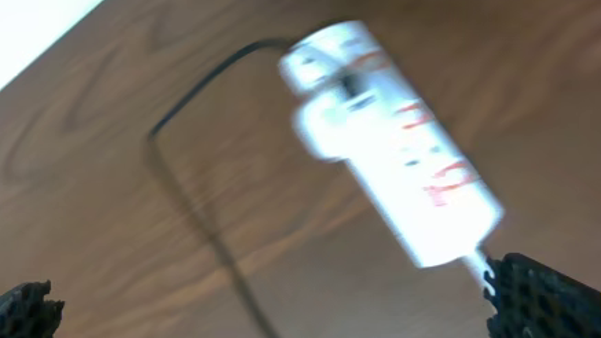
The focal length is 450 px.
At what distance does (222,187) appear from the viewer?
1.348ft

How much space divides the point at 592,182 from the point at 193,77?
0.34 meters

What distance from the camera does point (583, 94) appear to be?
33.9 centimetres

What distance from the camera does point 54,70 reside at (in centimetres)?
48.7

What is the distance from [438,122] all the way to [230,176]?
0.604ft

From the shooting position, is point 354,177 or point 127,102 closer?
point 354,177

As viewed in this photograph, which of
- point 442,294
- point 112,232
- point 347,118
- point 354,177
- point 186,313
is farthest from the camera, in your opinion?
point 112,232

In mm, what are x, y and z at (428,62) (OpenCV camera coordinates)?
(103, -87, 372)

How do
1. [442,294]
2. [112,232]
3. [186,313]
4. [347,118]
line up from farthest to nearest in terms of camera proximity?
1. [112,232]
2. [186,313]
3. [442,294]
4. [347,118]

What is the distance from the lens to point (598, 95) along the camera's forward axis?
1.104ft

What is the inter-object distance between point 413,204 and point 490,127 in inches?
3.41

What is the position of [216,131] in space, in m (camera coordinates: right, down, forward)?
(-0.081, -0.036, 0.419)

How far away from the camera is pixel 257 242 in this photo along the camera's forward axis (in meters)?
0.39

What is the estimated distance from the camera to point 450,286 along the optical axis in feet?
1.14

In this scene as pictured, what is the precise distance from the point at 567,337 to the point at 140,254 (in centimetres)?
40.9

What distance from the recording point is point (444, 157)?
33.7 centimetres

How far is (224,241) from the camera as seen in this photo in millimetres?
404

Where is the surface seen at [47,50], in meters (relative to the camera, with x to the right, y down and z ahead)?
(-0.301, -0.141, 0.495)

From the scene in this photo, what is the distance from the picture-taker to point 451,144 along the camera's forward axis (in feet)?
1.18

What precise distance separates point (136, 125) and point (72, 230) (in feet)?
0.43

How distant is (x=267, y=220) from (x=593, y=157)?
24.8 cm

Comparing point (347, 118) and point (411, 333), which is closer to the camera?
point (347, 118)

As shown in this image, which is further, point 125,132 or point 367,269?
point 125,132
